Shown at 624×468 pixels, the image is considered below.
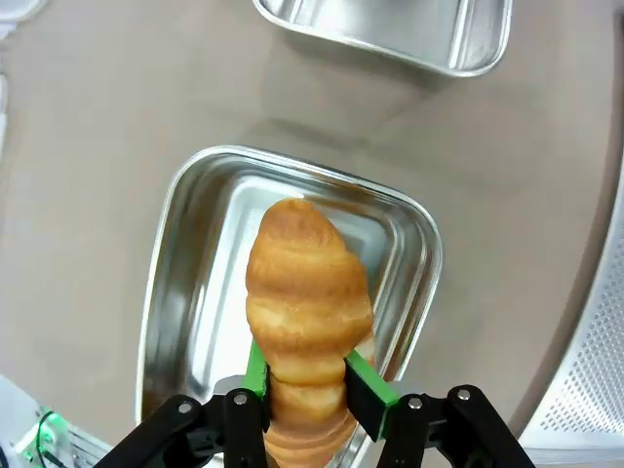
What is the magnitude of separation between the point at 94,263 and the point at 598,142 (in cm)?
36.7

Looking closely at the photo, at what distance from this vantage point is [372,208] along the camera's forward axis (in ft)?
0.645

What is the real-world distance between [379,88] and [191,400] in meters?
0.181

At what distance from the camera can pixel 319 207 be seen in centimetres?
19.9

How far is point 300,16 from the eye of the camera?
0.181m

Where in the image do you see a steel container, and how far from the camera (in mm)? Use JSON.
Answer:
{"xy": [190, 293], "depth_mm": 202}

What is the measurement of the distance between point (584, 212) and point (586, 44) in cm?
12.4

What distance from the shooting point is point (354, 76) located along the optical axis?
18.8cm

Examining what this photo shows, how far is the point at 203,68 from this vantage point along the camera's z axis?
192 millimetres

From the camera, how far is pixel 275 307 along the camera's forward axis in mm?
114

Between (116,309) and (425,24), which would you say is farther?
(116,309)

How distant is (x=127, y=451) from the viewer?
0.072m

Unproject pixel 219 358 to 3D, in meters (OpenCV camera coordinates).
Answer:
(-0.061, 0.077, 0.218)

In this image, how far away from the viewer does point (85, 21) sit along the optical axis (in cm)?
18.8

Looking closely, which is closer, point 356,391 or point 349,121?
point 356,391

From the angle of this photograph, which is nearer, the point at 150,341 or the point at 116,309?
the point at 150,341

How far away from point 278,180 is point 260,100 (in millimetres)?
50

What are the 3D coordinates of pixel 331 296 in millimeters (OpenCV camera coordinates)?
(6, 18, 116)
